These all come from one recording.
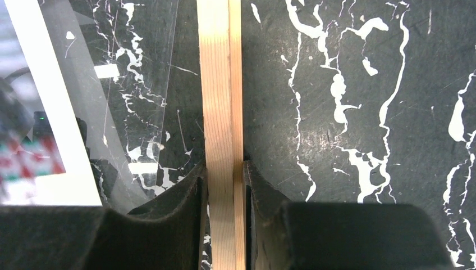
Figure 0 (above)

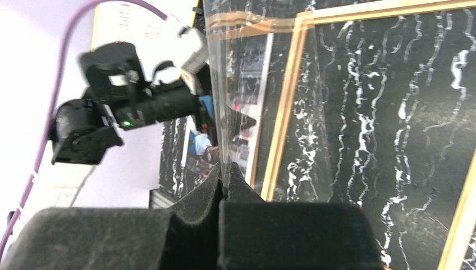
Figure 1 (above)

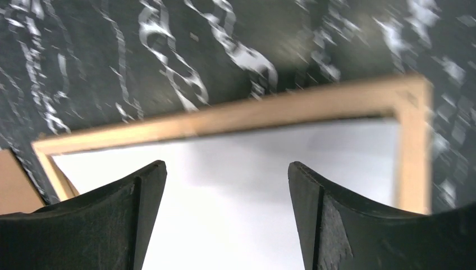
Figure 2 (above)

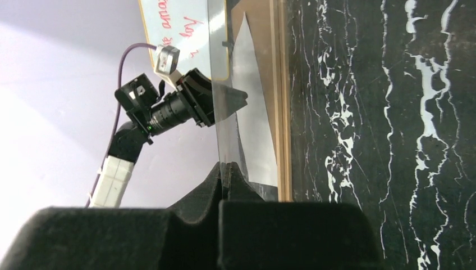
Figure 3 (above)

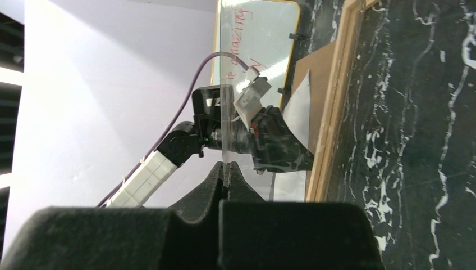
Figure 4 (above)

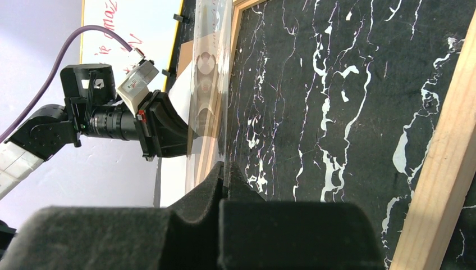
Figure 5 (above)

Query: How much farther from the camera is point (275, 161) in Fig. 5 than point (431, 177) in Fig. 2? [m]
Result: 0.111
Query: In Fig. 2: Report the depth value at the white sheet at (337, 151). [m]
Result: 0.173
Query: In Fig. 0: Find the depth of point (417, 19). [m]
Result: 0.127
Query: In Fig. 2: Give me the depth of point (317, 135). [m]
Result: 0.173
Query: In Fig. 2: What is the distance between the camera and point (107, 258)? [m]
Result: 0.082
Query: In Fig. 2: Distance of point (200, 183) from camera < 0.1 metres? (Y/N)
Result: N
